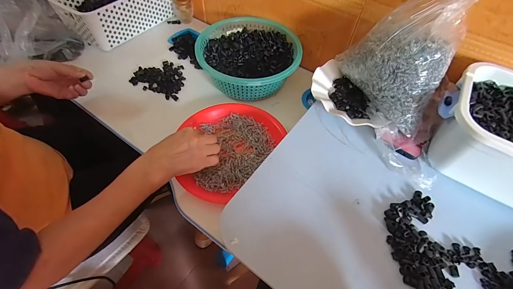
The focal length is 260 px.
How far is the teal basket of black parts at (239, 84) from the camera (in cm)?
62.6
